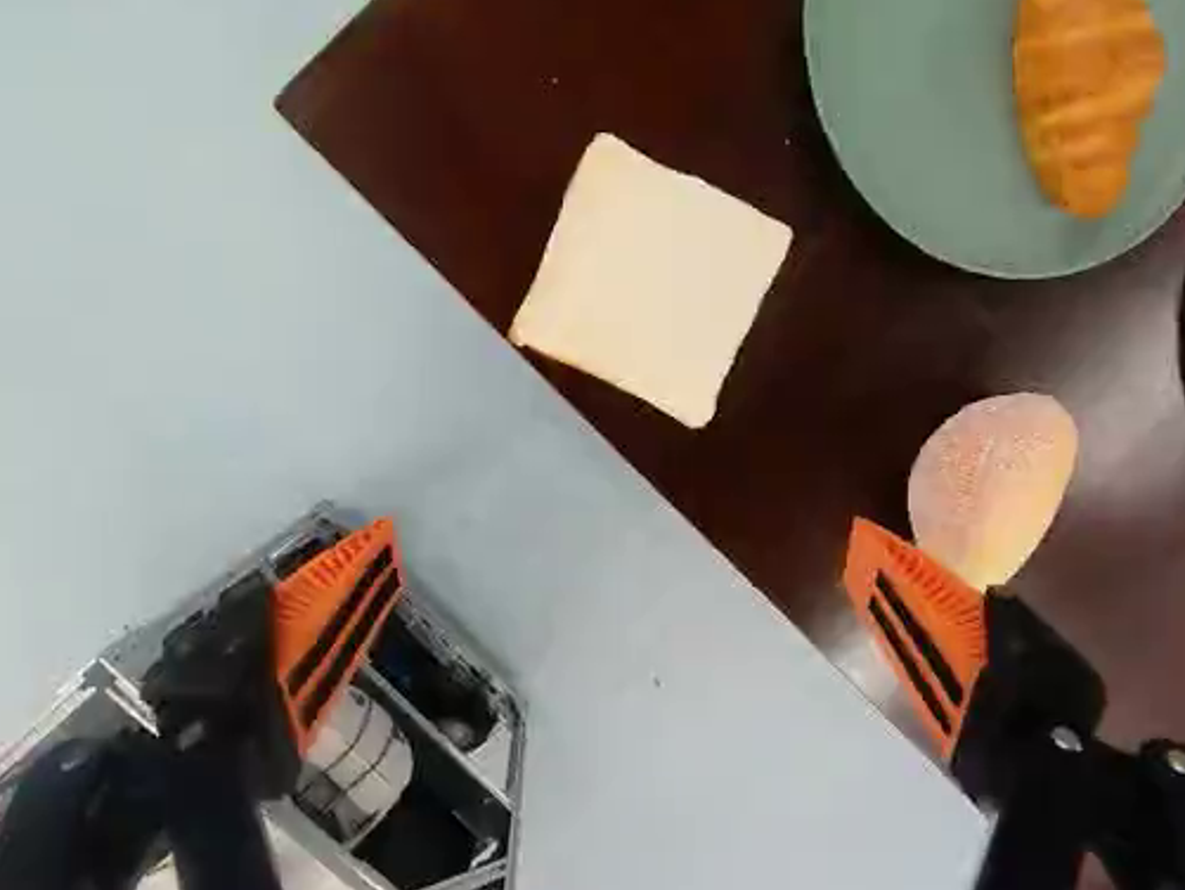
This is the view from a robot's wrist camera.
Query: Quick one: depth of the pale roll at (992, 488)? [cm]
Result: About 27.8 centimetres.
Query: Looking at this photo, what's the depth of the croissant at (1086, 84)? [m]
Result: About 0.268 metres.
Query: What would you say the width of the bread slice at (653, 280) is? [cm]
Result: The bread slice at (653, 280): about 10.9 centimetres.
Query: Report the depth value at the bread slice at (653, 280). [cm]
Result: About 28.1 centimetres from the camera.
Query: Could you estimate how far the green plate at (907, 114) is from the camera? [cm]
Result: 29.5 centimetres from the camera.
